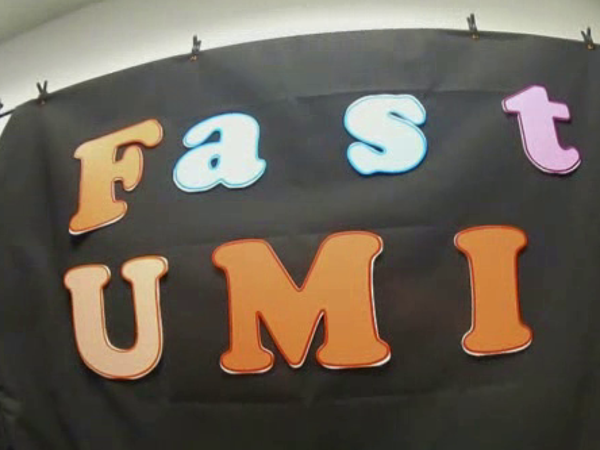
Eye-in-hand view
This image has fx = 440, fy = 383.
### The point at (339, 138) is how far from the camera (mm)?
about 1090 mm

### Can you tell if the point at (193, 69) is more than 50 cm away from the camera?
yep

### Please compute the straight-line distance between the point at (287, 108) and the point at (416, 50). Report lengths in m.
about 0.442 m

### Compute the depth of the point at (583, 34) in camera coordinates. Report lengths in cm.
about 117.8 cm

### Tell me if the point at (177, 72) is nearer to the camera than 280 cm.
yep

